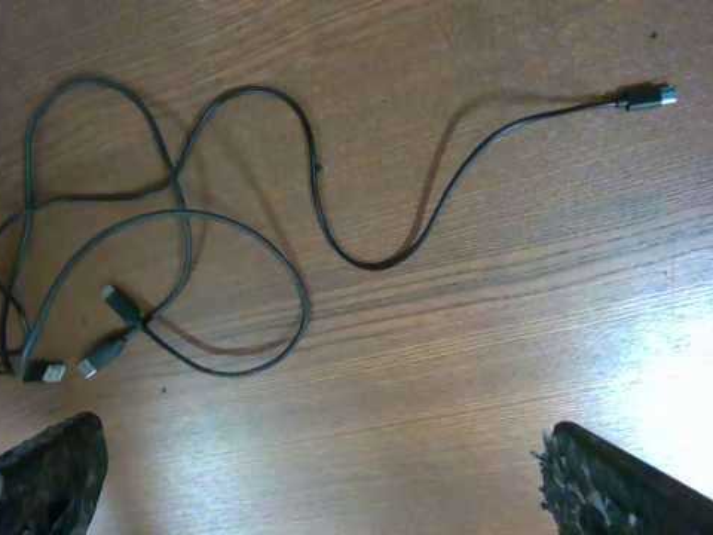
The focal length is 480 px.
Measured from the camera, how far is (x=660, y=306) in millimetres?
289

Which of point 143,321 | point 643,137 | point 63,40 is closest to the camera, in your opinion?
point 643,137

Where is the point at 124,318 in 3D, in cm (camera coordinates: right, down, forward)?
(-16.2, 3.6, 32.6)

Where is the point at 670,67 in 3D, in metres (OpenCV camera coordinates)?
(0.160, -0.102, 0.254)

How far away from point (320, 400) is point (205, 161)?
17.7 cm

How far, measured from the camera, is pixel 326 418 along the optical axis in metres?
0.34

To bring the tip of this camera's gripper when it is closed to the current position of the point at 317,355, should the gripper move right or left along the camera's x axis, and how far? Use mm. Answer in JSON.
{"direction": "left", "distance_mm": 22}

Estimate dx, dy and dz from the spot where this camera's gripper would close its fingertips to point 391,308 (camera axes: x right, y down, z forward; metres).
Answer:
(0.027, -0.009, 0.215)

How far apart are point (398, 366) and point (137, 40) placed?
0.851 feet

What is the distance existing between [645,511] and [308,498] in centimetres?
33.3

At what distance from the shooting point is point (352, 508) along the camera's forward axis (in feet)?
1.18

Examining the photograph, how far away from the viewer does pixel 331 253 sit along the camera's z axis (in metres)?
0.30

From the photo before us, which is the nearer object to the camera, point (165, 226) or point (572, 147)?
point (572, 147)

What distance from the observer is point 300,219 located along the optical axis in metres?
0.30

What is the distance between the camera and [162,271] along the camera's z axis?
321 millimetres

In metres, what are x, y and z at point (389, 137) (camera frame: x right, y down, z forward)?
(0.019, -0.075, 0.280)

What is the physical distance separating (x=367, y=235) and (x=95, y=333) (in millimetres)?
214

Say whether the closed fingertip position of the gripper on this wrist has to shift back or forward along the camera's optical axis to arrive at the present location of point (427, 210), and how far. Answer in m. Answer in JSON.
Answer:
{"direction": "forward", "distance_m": 0.194}

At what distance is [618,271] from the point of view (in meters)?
0.29

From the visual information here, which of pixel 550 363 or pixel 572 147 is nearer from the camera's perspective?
pixel 572 147

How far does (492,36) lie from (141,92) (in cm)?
20.7

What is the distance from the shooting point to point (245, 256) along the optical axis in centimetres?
31.1

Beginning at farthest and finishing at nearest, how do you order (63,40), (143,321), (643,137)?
1. (143,321)
2. (63,40)
3. (643,137)

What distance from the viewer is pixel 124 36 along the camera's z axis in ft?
0.92

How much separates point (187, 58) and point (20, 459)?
26.5 centimetres

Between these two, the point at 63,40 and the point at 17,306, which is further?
the point at 17,306

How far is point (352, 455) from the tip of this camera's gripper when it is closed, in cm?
26.9
